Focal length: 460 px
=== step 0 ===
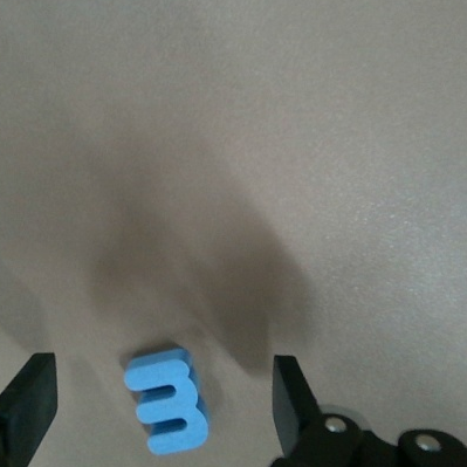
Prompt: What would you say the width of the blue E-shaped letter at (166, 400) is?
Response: 24 millimetres

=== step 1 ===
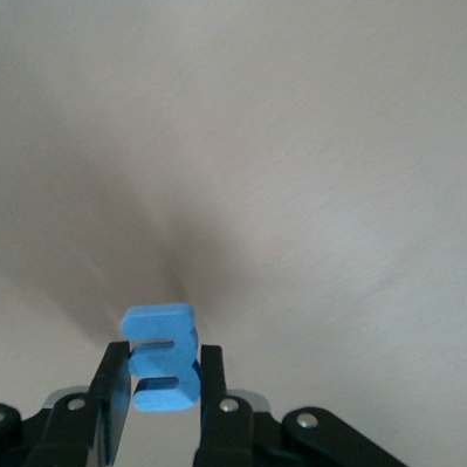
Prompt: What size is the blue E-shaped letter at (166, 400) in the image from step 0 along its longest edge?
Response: 37 millimetres

